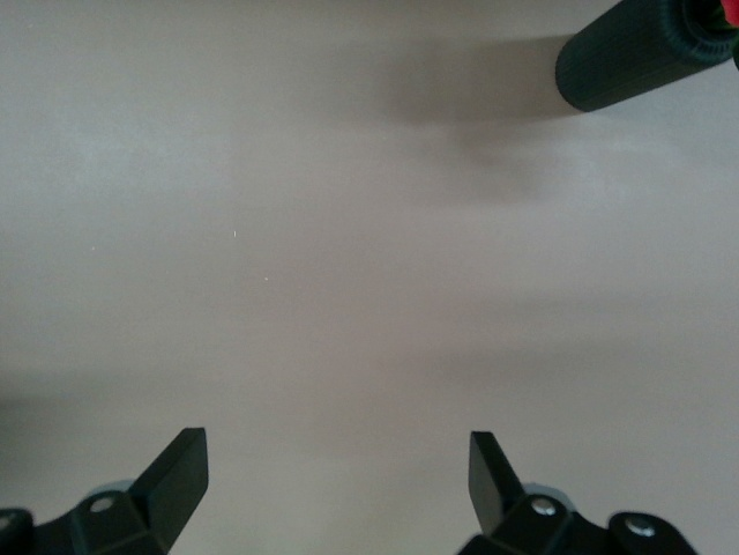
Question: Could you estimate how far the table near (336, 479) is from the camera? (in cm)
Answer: The depth is 61.8cm.

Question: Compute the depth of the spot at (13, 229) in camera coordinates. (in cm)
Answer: Estimated at 53.6cm.

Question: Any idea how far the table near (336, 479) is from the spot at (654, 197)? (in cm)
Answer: Somewhere around 57.4cm.

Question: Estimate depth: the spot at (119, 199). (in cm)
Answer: The depth is 54.0cm.

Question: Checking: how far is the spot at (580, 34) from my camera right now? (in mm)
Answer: Roughly 511mm from the viewpoint.

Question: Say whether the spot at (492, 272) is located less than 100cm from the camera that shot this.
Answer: yes

